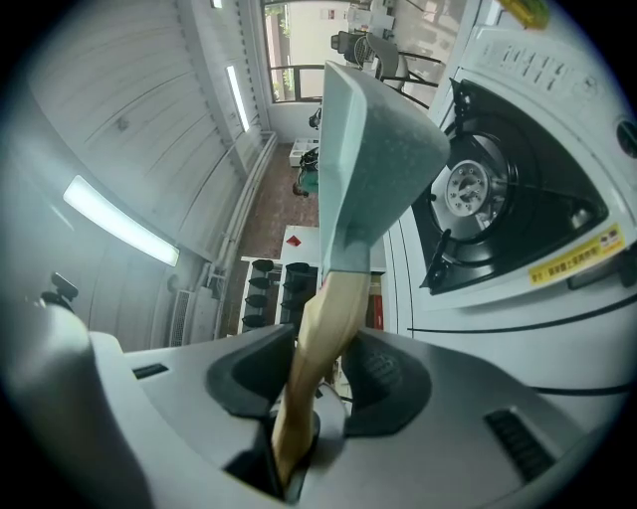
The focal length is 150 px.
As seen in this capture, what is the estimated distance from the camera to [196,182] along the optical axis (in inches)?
63.94

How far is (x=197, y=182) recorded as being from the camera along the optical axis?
163.7cm

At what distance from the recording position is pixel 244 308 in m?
1.475

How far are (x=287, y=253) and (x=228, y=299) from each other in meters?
1.286

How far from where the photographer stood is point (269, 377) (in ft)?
0.225

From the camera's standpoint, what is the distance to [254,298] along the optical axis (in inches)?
58.58

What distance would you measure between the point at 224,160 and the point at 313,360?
3067 mm

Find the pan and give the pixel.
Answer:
[375, 149]

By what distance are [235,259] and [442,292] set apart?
266.0cm

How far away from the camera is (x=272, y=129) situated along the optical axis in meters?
3.051

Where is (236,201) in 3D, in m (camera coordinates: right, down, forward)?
(-1.607, -0.996, 2.602)

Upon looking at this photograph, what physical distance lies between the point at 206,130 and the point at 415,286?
2949 millimetres

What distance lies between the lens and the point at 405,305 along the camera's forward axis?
352mm

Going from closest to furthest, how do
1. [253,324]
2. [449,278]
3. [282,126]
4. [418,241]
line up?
[449,278] < [418,241] < [253,324] < [282,126]

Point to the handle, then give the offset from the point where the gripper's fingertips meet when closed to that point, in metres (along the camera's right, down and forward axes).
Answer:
(321, 338), offset (0.008, -0.005, -0.029)

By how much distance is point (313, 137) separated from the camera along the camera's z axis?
10.541ft

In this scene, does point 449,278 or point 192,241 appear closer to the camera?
point 449,278

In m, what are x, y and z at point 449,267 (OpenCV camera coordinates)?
(0.157, 0.019, 0.148)

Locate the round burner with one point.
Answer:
(466, 189)

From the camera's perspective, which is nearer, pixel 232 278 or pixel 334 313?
pixel 334 313
